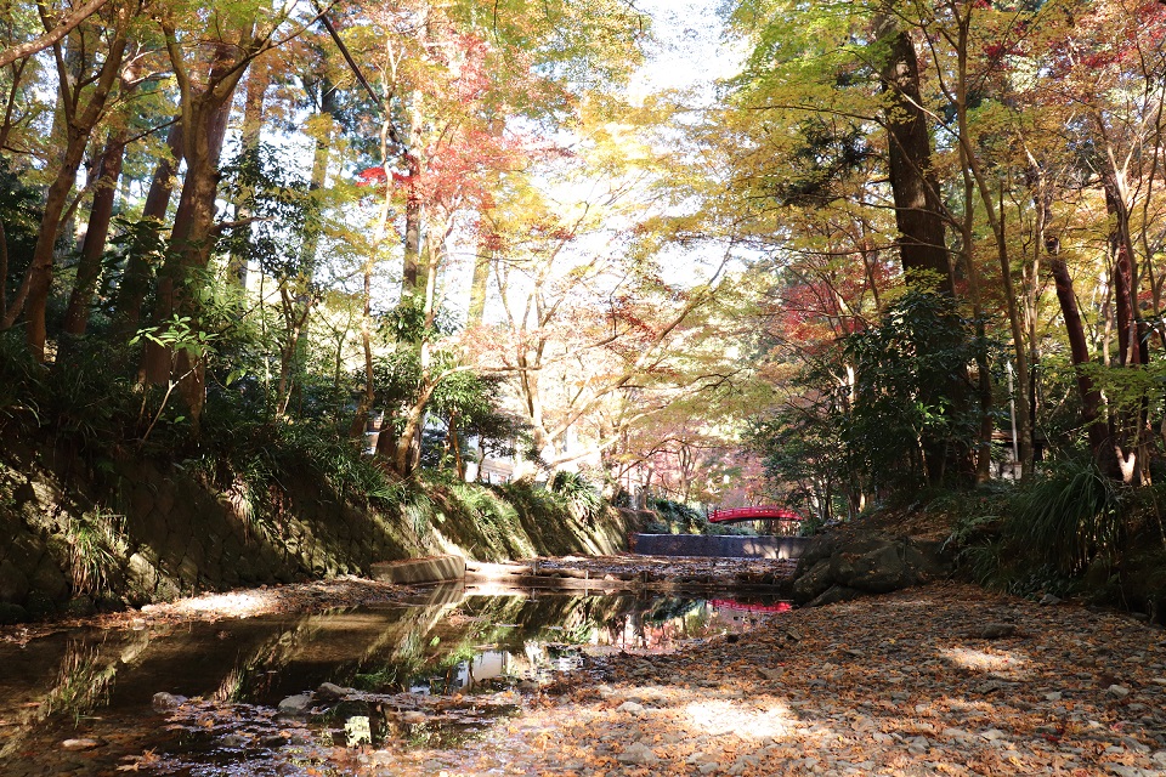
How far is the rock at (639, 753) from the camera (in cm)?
257.4
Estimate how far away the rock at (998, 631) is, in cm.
418.4
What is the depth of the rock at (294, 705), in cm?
316.2
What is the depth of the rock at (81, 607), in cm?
469.9
